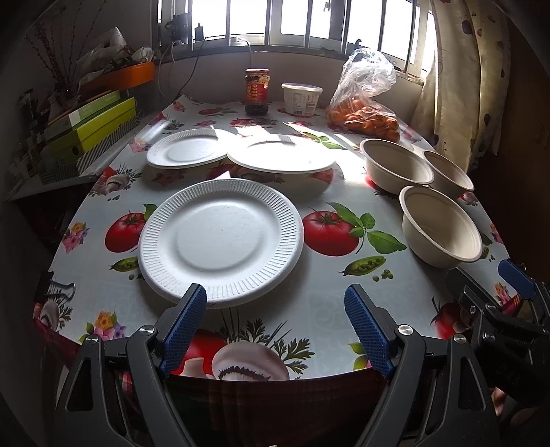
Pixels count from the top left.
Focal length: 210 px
**what depth is the spot at x=426, y=290 at
a) 535 millimeters
b) 928 millimeters
c) 309 millimeters
d) 178 millimeters**
d) 178 millimeters

**Which is more close to camera, the spot at x=194, y=397 or the spot at x=333, y=143?
a) the spot at x=194, y=397
b) the spot at x=333, y=143**
a) the spot at x=194, y=397

**How far is the spot at x=436, y=248 from me, looking through this camera?
a) 81 millimeters
b) 162 millimeters
c) 20 millimeters
d) 41 millimeters**
b) 162 millimeters

**How far from the camera would you say the spot at x=229, y=129 is?
a) 108 millimeters
b) 54 millimeters
c) 437 millimeters
d) 217 millimeters**
c) 437 millimeters

**Depth reading at the spot at x=438, y=275?
a) 190 millimeters
b) 129 millimeters**
a) 190 millimeters

**Estimate depth: the spot at x=132, y=171.
a) 534 millimeters
b) 317 millimeters
c) 902 millimeters**
b) 317 millimeters

**Between the spot at x=132, y=171 and the spot at x=229, y=129, what's the distance?
a) 345 millimeters
b) 233 millimeters**
b) 233 millimeters

